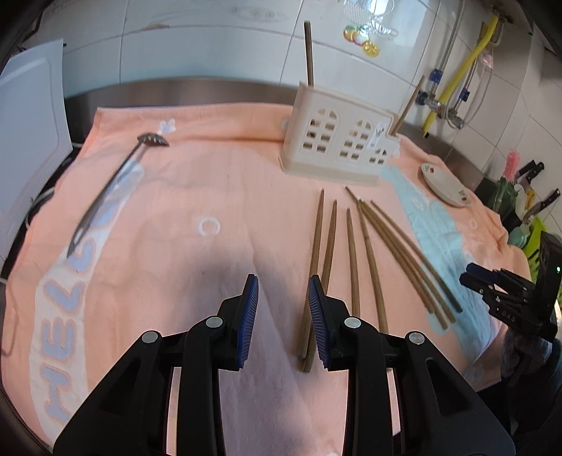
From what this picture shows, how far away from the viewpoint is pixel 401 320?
199 mm

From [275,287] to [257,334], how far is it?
0.05 meters

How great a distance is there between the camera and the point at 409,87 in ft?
1.32

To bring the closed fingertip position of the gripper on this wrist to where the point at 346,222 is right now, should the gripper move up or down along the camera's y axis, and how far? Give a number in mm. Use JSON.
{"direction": "up", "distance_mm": 41}

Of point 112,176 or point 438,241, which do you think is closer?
point 112,176

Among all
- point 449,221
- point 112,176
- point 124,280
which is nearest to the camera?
point 124,280

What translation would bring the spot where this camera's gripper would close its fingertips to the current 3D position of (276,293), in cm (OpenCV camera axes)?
(-0.6, 2.7, 6.5)

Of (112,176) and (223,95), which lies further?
(223,95)

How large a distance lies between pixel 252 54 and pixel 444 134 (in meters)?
0.65

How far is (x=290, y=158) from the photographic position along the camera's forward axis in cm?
32.7

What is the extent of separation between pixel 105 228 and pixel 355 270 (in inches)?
11.31

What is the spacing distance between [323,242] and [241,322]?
0.19 meters

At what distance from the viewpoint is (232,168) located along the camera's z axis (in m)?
0.31

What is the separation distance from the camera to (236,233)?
233mm

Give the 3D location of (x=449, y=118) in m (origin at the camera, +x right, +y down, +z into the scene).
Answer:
(0.501, -0.327, 0.448)

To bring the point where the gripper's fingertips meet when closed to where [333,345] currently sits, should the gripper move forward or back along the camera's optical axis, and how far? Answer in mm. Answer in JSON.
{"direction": "back", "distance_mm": 60}

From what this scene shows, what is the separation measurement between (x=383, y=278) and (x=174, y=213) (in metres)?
0.26

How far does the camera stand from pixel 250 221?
0.25m

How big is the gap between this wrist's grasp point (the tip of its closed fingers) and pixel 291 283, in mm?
78

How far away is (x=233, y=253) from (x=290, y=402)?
0.15 meters

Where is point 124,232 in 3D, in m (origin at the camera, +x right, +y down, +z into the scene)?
(-0.171, 0.006, 0.187)

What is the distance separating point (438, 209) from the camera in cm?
41.1

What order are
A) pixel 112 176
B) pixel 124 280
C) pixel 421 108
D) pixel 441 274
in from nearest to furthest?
pixel 124 280, pixel 112 176, pixel 441 274, pixel 421 108

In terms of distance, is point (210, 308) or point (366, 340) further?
point (210, 308)

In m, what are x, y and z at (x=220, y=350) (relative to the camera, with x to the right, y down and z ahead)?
(-0.023, 0.046, 0.068)

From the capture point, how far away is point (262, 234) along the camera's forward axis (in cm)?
24.0

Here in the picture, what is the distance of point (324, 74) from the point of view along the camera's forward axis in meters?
0.36
